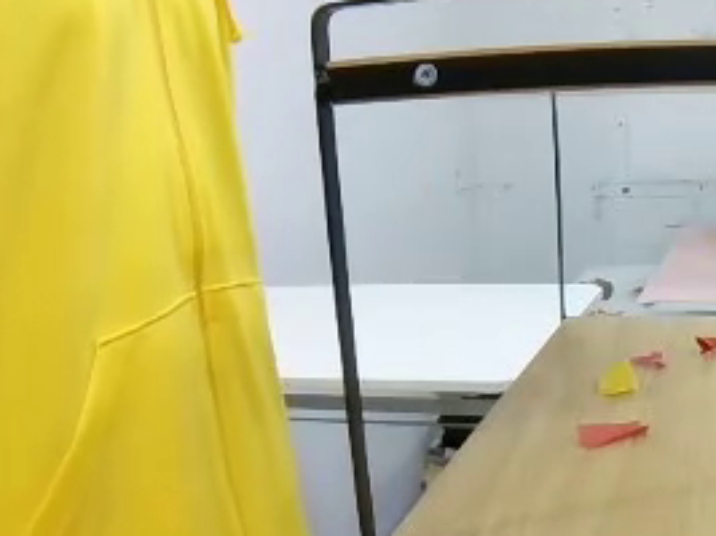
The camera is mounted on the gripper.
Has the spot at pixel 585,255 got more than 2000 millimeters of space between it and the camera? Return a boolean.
true

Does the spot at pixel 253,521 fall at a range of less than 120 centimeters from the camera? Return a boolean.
true

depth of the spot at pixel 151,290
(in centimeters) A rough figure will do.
52 centimeters

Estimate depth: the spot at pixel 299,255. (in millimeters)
2389 millimeters

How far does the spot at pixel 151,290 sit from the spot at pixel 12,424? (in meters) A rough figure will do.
0.11 meters

